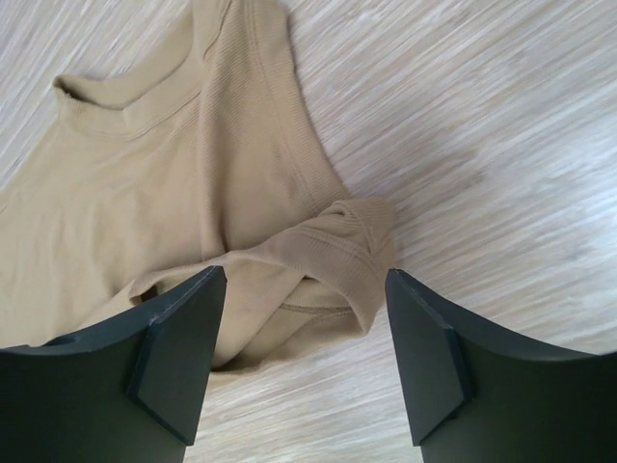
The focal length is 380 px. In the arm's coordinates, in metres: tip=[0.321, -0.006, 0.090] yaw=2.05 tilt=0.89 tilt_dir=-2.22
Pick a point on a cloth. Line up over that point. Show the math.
Cloth: at (178, 166)
Going straight down, the gripper lands at: (341, 262)
Gap right in the image ≈ -0.144 m
Gap up in the image ≈ 0.052 m
Image right, in the arm's axes = (cos(yaw), sin(yaw)) = (cos(2.05), sin(2.05)) = (-0.461, 0.887)
Image up, in the arm's axes = (-sin(yaw), cos(yaw)) = (-0.887, -0.461)
Move = gap right × image right + gap up × image up = -0.144 × (-0.461, 0.887) + 0.052 × (-0.887, -0.461) = (0.020, -0.152) m
New position = tip + move = (0.321, -0.006) + (0.020, -0.152) = (0.341, -0.158) m
Distance to move = √(0.020² + (-0.152)²) = 0.153 m
Already lined up (within 0.02 m)? 0.153 ≥ 0.02, so no
